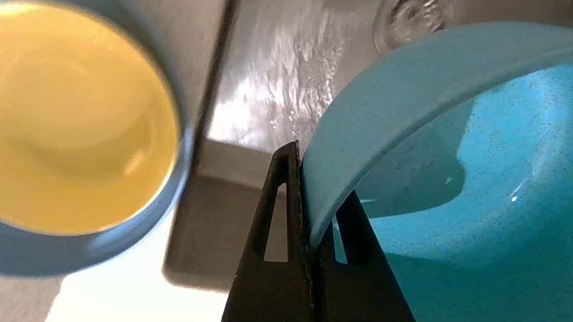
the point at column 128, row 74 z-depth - 19.8 centimeters.
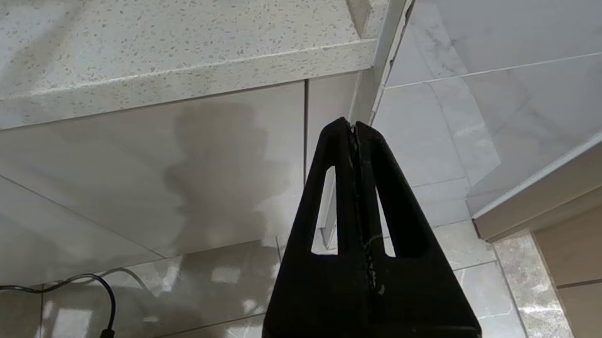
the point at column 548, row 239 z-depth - 92.9 centimeters.
